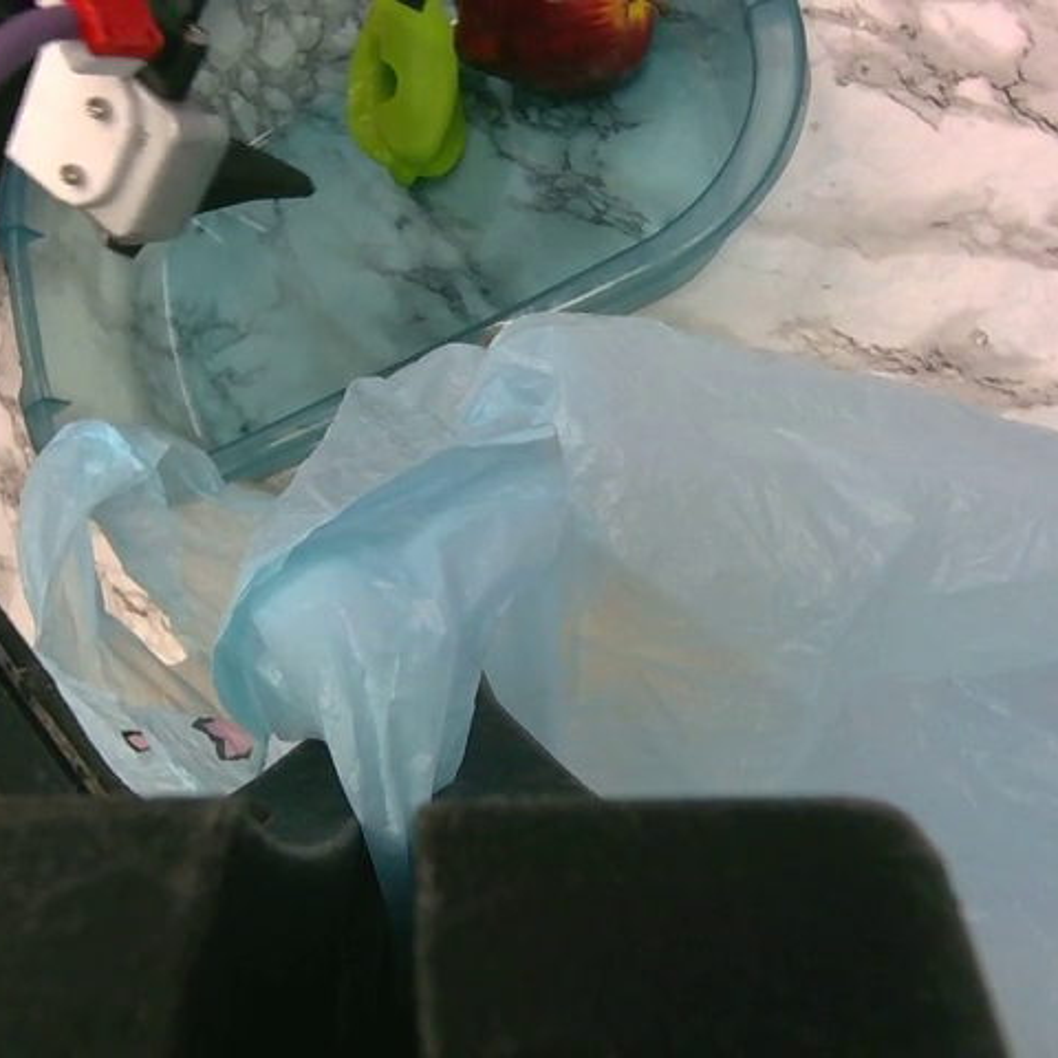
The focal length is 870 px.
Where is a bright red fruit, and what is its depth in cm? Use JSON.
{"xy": [549, 45], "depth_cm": 35.8}
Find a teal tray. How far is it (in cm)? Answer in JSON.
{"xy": [228, 340], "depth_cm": 47.3}
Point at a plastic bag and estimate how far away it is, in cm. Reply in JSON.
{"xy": [179, 527], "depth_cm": 30.3}
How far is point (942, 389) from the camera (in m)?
0.33
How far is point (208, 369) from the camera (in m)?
0.48
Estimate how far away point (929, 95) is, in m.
0.34
